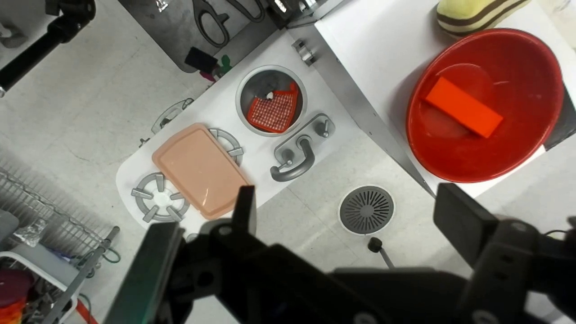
deeper object, pixel (15, 301) vs pixel (19, 155)	Pixel (19, 155)
depth reading for pixel (270, 233)	137.7 cm
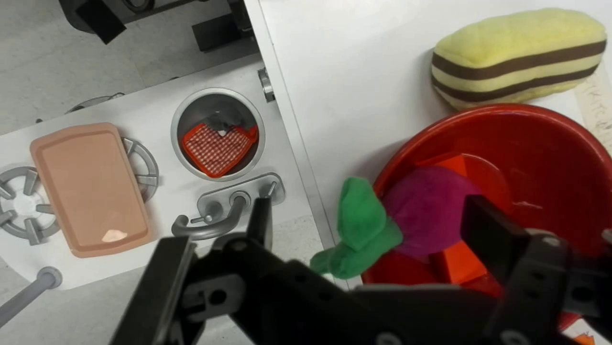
deeper object, pixel (453, 194) vs pixel (68, 99)	Pixel (68, 99)
depth reading for pixel (357, 242)	17.2 cm
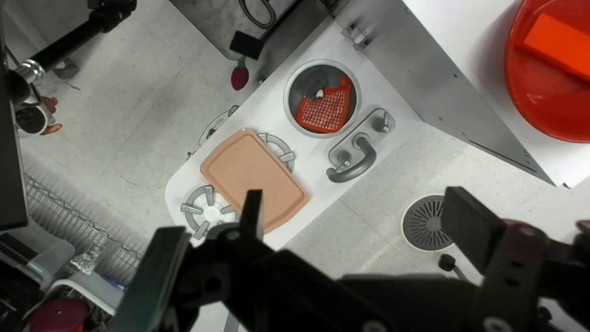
deeper object, pixel (481, 153) vs pixel (239, 132)	Pixel (481, 153)
depth reading for pixel (449, 216)	15.9 cm
